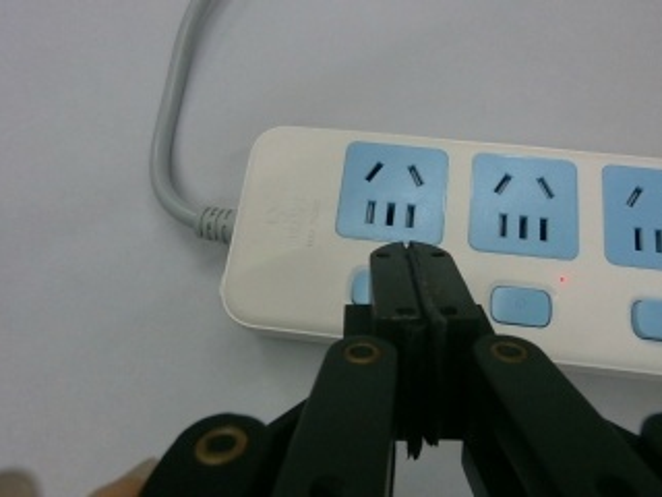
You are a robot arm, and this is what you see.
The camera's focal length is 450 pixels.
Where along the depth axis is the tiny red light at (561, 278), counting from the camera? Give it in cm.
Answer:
Approximately 13.2 cm
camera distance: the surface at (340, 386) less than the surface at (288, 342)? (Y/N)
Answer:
Y
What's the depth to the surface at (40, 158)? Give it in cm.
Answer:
Approximately 20.1 cm
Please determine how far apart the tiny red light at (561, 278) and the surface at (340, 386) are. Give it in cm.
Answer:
Approximately 9.8 cm
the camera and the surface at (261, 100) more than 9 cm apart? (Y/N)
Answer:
Y
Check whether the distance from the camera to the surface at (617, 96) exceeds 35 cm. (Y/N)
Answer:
N
